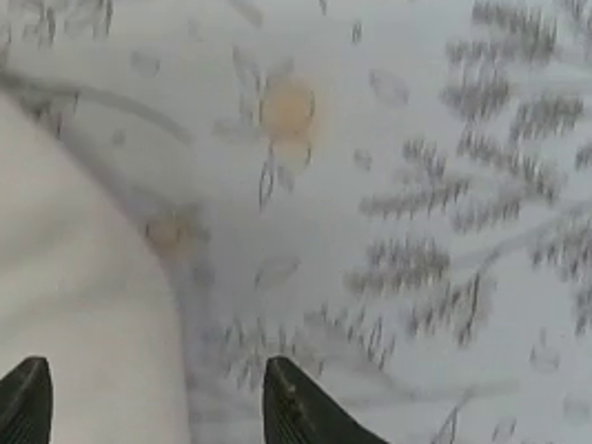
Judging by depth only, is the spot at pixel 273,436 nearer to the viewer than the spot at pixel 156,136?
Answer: yes
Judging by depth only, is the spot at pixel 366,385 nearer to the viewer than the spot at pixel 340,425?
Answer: no
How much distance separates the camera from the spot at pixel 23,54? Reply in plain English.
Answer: Its depth is about 20.8 centimetres.
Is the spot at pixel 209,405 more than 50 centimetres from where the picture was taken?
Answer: no
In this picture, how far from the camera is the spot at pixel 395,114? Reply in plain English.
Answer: I'd estimate 21.2 centimetres.
